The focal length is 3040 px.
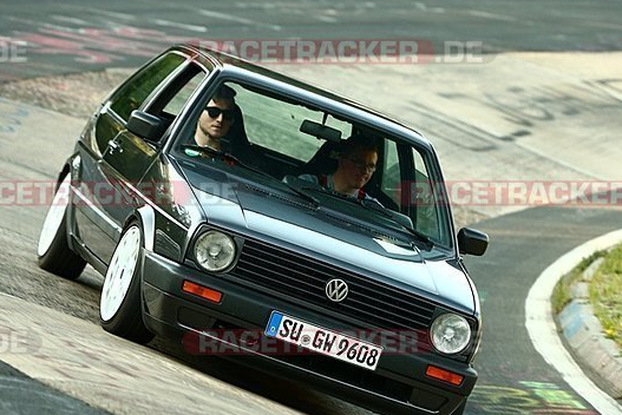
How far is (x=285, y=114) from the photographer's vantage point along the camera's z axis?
16911 mm

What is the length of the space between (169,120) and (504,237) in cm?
1236

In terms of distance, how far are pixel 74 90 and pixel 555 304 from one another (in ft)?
33.8

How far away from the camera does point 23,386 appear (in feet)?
40.7

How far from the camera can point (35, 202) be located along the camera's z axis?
82.0 ft

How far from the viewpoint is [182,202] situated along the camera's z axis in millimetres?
14998

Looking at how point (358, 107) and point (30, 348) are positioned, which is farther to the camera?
point (358, 107)

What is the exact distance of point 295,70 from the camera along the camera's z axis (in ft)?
130

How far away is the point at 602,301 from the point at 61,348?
1050 cm

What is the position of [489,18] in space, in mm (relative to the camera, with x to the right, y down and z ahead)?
(2967, -3154, 50683)

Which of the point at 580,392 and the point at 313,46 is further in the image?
the point at 313,46

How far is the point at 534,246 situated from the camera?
2892 centimetres

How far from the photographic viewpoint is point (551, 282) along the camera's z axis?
26.0 metres

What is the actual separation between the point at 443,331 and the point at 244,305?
1.06 metres

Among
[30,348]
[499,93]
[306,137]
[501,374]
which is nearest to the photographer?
[30,348]

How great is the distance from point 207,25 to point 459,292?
27.6 m

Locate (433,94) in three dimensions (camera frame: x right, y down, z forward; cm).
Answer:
(163, -149, 4031)

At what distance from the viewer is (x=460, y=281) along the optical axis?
1556 centimetres

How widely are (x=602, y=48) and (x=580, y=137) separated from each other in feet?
32.0

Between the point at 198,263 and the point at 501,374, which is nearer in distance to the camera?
the point at 198,263

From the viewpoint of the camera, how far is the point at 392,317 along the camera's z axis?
14.5 meters

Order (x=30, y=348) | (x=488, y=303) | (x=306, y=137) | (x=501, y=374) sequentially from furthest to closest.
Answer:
(x=488, y=303) → (x=501, y=374) → (x=306, y=137) → (x=30, y=348)

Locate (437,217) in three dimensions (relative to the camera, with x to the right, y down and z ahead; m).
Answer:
(0.70, 0.06, 16.96)
